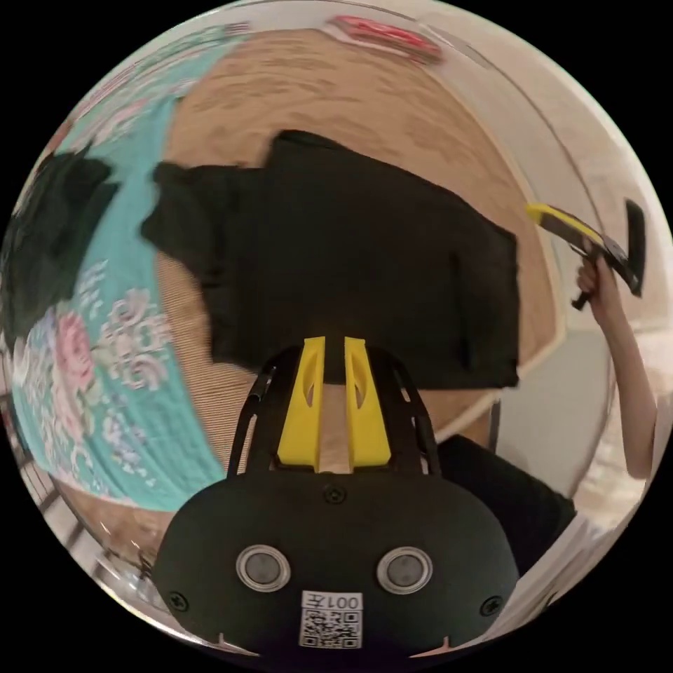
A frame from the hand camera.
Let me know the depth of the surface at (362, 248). 24.9 cm
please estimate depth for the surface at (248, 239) 21.6 cm
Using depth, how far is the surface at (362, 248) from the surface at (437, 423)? 29.6 cm
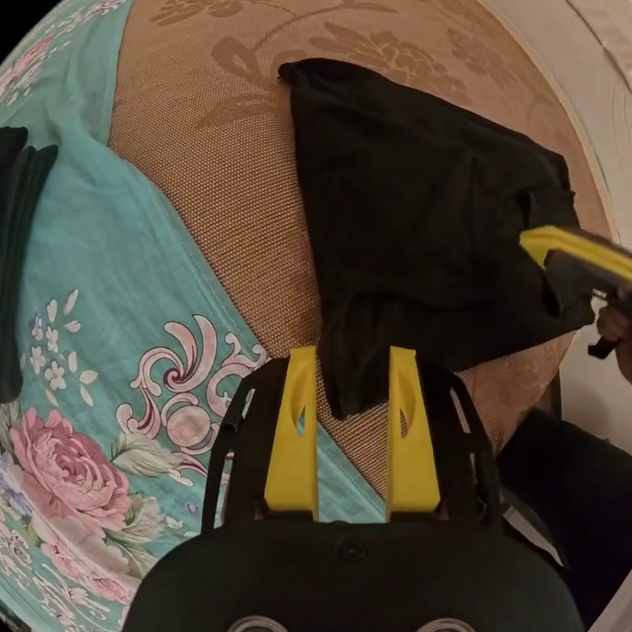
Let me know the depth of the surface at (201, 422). 21.1 cm
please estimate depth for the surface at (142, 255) 20.5 cm
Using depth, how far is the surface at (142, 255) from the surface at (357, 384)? 23.5 cm
